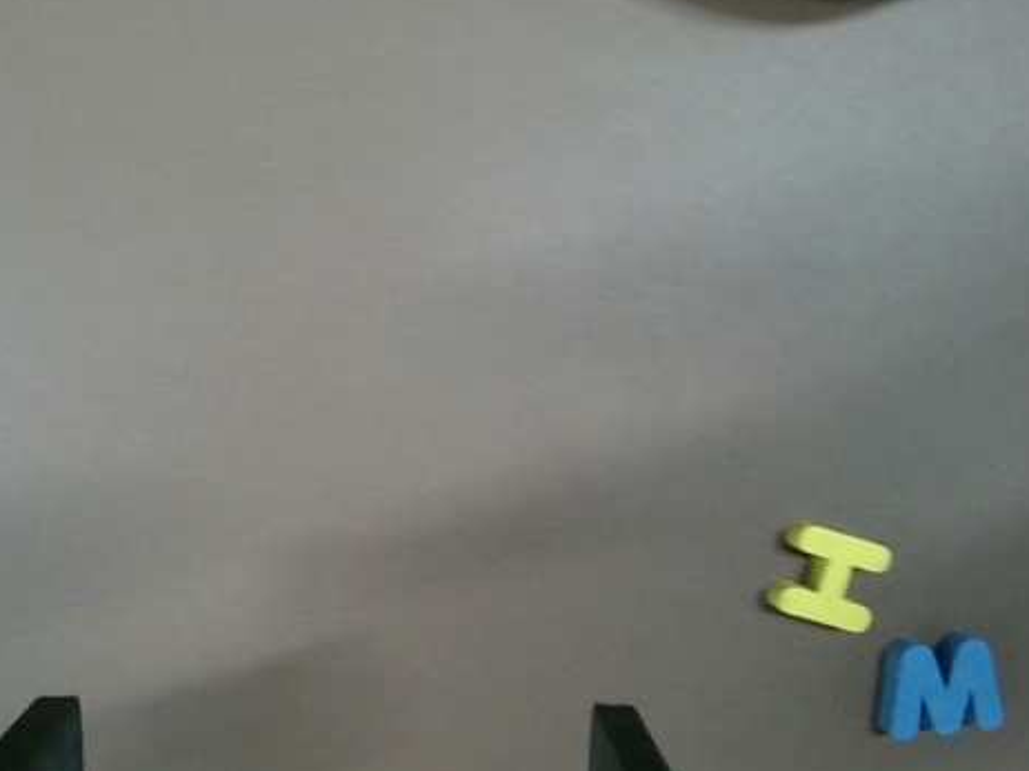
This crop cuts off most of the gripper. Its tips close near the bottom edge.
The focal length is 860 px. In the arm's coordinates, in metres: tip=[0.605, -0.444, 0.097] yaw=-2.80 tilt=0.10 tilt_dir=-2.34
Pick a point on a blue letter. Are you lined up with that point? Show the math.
Blue letter: pixel (941, 689)
Going straight down, the gripper lands at: (328, 607)
Gap right in the picture ≈ 0.200 m
Gap up in the picture ≈ -0.035 m
Picture right, in the arm's axes = (cos(yaw), sin(yaw)) = (cos(-2.80), sin(-2.80)) = (-0.942, -0.335)
Picture up, in the arm's axes = (-sin(yaw), cos(yaw)) = (0.335, -0.942)
Move = gap right × picture right + gap up × picture up = 0.200 × (-0.942, -0.335) + (-0.035) × (0.335, -0.942) = (-0.200, -0.034) m
Goal = tip + move = (0.605, -0.444) + (-0.200, -0.034) = (0.405, -0.478) m
Distance to move = √((-0.200)² + (-0.034)²) = 0.203 m
Lined up (within 0.02 m)? 0.203 ≥ 0.02, so no
